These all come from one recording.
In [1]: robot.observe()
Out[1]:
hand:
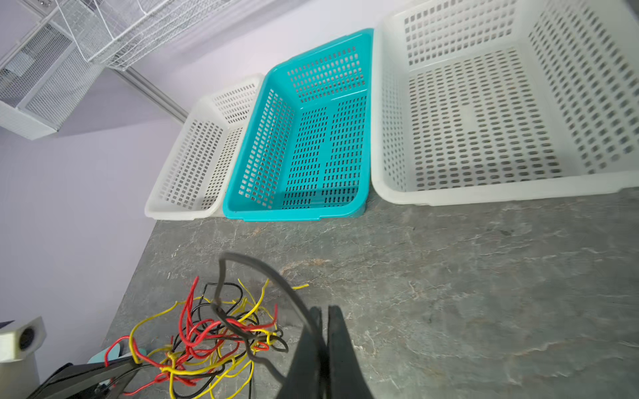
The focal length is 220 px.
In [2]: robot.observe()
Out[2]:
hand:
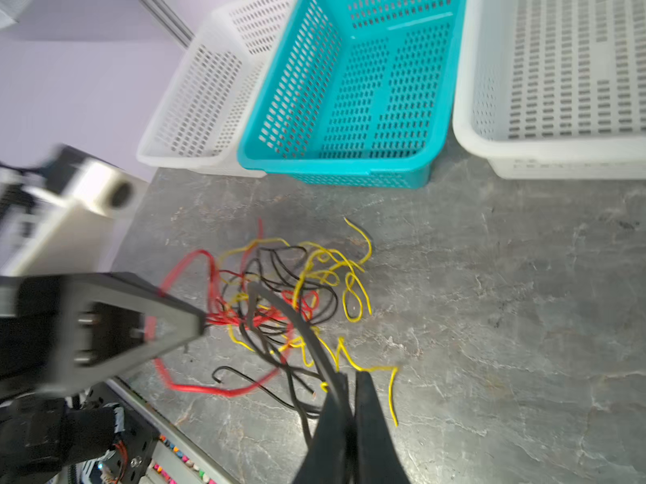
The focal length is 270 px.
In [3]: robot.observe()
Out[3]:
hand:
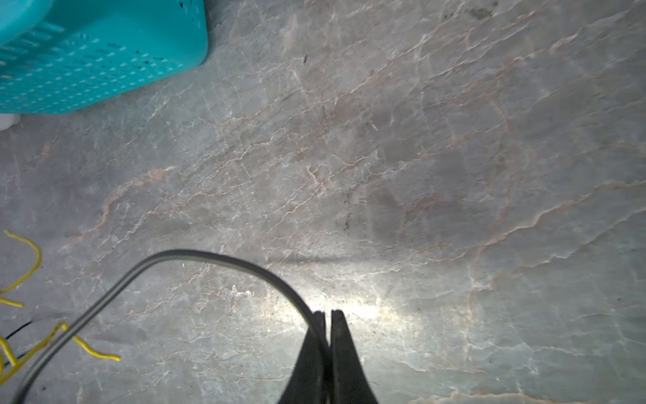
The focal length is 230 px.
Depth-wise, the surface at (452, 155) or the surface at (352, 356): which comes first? The surface at (352, 356)
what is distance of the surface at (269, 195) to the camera Around 17.4 cm
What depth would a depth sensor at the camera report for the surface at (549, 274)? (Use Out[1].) Around 25.2 cm
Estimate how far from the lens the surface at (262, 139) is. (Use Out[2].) Around 38.2 cm
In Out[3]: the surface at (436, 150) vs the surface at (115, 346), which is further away The surface at (115, 346)
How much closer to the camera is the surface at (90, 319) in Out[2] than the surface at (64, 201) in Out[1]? 37.4 cm
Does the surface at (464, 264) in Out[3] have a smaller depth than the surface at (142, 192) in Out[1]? Yep
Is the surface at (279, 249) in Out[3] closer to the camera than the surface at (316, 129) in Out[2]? Yep
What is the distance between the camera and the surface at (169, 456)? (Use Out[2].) Around 40.6 cm
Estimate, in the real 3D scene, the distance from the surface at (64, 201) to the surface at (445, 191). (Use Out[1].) Around 84.0 cm
